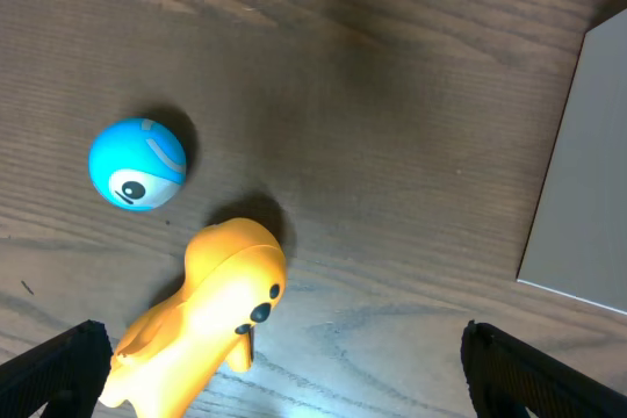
Query: Turn the image a quarter turn anticlockwise: which of the blue ball toy at column 137, row 156 or the yellow duck-like toy at column 189, row 336 is then nearer the right-hand edge?
Result: The yellow duck-like toy
Query: If the image is covered over from the top downward, is the blue ball toy at column 137, row 156 hidden before the yellow duck-like toy at column 189, row 336?
Result: Yes
Query: Imagine wiping the image blank with a sideways stroke beginning at the right border. Does the yellow duck-like toy at column 189, row 336 vanish ahead of the centre point?
Result: No
